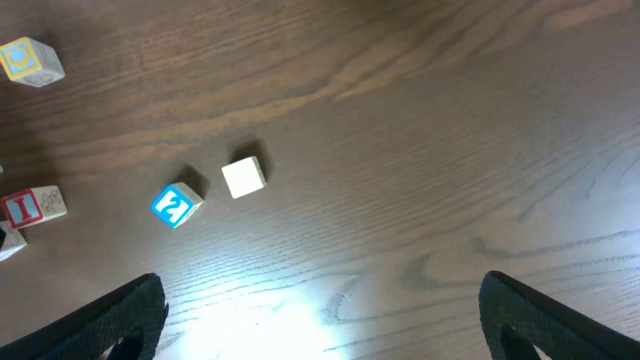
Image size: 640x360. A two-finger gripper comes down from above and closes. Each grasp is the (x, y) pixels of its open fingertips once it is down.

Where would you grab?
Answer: [[222, 185], [272, 166]]

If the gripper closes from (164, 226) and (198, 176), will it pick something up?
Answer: Yes

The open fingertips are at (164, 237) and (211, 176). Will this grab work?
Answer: Yes

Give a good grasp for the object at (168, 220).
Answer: [[161, 184], [202, 219]]

